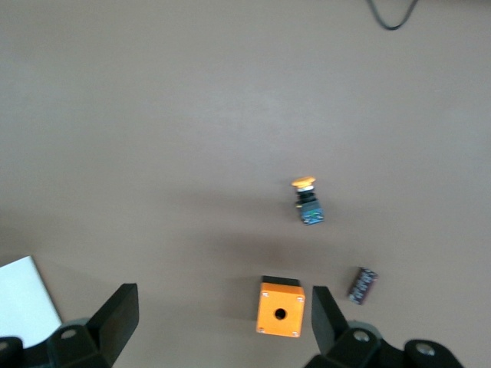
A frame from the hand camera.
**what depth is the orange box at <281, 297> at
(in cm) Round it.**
The camera is 50 centimetres from the orange box at <281, 297>.

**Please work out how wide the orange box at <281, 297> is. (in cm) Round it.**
Just about 7 centimetres.

